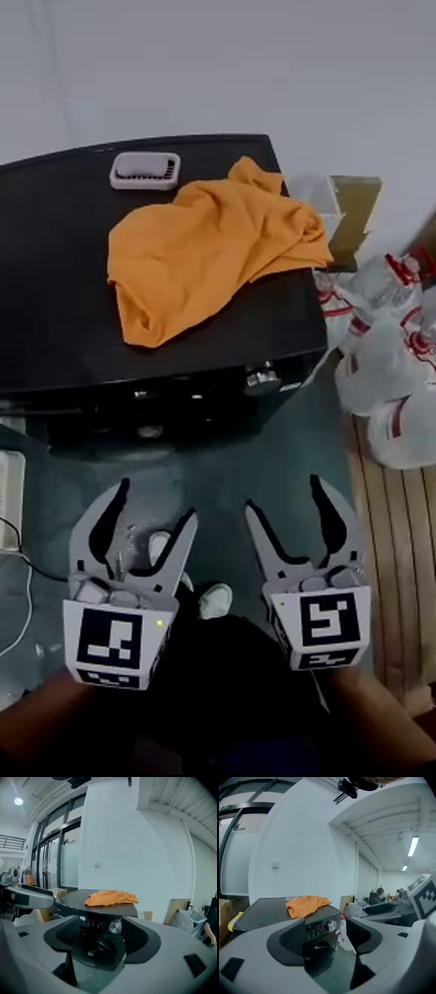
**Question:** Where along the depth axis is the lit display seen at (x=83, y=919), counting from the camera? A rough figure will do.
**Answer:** approximately 314 millimetres

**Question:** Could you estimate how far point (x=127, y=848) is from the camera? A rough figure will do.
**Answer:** approximately 928 millimetres

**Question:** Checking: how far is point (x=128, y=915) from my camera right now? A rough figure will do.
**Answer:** approximately 297 millimetres

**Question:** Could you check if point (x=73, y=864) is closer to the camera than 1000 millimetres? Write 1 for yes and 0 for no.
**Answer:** 0

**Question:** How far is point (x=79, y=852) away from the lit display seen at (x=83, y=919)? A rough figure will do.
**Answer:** approximately 1178 millimetres

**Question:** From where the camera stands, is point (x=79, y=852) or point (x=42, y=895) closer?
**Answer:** point (x=42, y=895)

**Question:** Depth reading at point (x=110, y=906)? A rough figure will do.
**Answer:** approximately 387 millimetres

